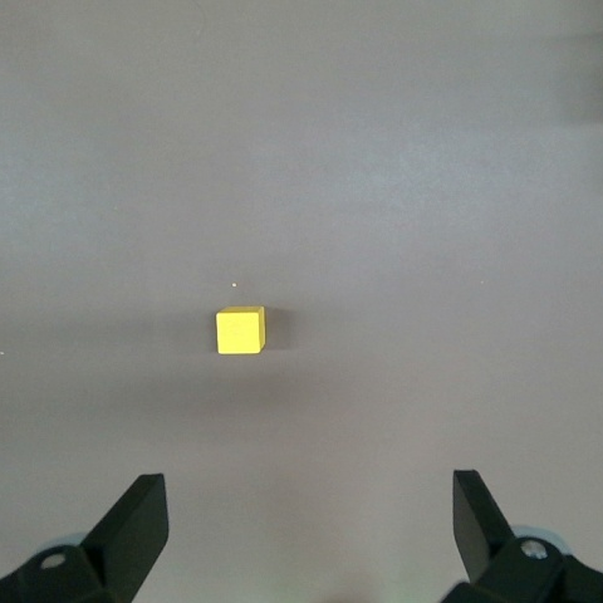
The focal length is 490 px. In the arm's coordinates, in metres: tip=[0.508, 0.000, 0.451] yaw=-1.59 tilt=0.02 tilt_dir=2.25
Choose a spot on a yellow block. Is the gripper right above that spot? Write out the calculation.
Yellow block: pixel (240, 323)
Where the gripper would land: (335, 304)
Gap right in the picture ~ -0.109 m
Gap up in the picture ~ -0.013 m
Picture right, in the arm's axes = (cos(yaw), sin(yaw)) = (cos(-1.59), sin(-1.59)) = (-0.019, -1.000)
Picture up, in the arm's axes = (-sin(yaw), cos(yaw)) = (1.000, -0.019)
Move = gap right * picture right + gap up * picture up = -0.109 * (-0.019, -1.000) + (-0.013) * (1.000, -0.019) = (-0.011, 0.109) m
New position = tip + move = (0.508, 0.000) + (-0.011, 0.109) = (0.497, 0.109) m
Length of the move = sqrt((-0.011)**2 + 0.109**2) = 0.110 m
Lined up (within 0.02 m)? 0.110 >= 0.02, so no
